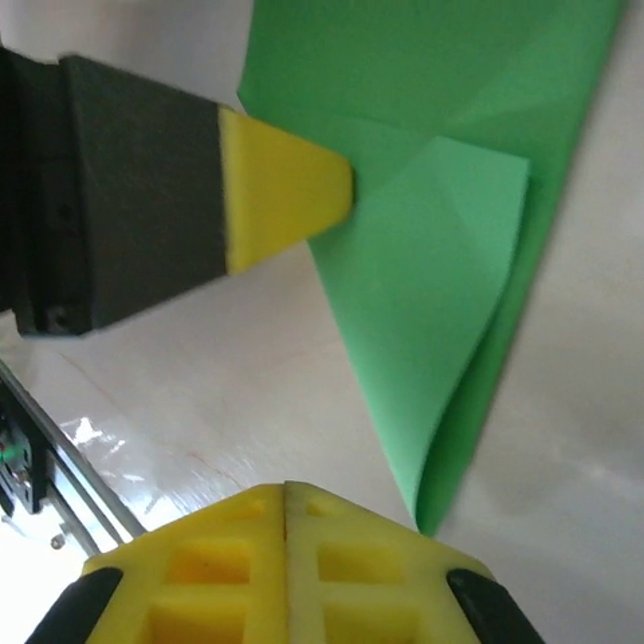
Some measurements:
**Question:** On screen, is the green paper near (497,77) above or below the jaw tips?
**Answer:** In the shot, the green paper near (497,77) is above the jaw tips.

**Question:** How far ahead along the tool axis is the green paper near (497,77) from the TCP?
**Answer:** Something like 1.9 inches.

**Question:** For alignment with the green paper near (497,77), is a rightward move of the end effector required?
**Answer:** yep

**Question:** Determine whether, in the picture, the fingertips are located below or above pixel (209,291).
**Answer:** In the picture, the fingertips are below pixel (209,291).

